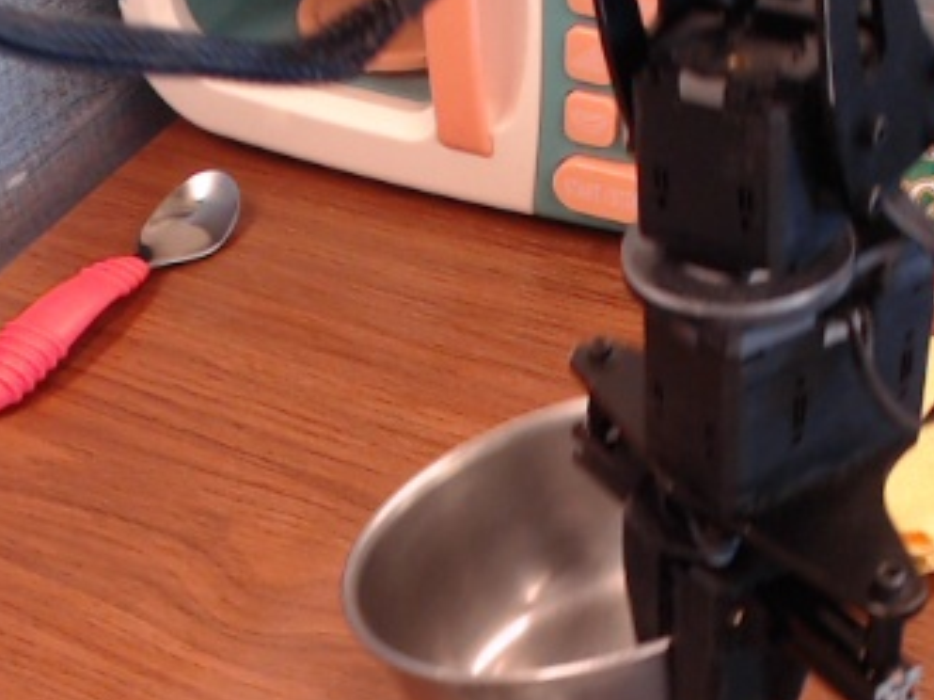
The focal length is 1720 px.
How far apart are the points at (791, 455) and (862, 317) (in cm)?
2.8
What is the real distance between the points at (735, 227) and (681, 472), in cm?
5.6
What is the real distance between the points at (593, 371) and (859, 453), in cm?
6.0
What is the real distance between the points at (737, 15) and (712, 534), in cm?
9.8
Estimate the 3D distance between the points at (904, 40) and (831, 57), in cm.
2.3
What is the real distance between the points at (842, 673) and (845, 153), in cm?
9.3
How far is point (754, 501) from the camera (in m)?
0.311
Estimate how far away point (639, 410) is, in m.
0.337
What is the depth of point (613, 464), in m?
0.361
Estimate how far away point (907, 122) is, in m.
0.280
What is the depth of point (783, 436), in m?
0.306
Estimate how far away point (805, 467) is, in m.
0.313
